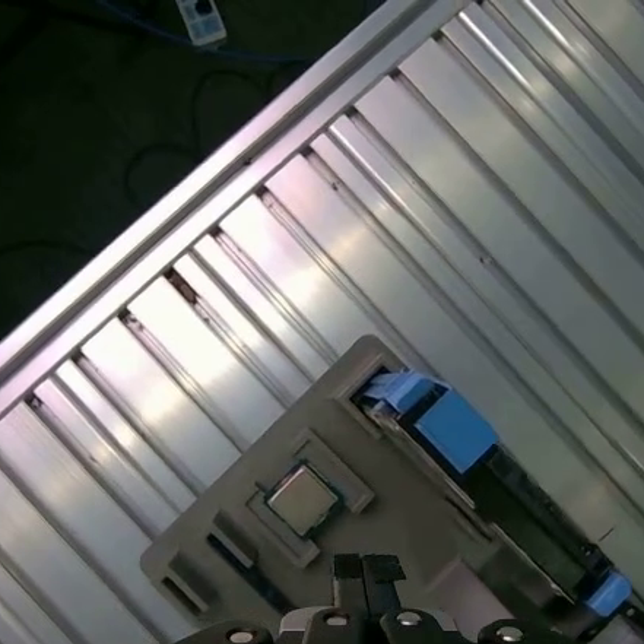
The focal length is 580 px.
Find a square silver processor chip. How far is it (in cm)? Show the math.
Position in the image: (301, 500)
Edges: (282, 480), (323, 521)
Span in pixels = sqrt((323 - 282)**2 + (521 - 480)**2) = 58 px
True span ~ 3.5 cm
Depth = focal length * true span / span in pixels = 580 * 3.5 / 58 = 35.0 cm
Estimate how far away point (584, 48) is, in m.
0.391
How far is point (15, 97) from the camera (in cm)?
120.4
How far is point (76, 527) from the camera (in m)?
0.367
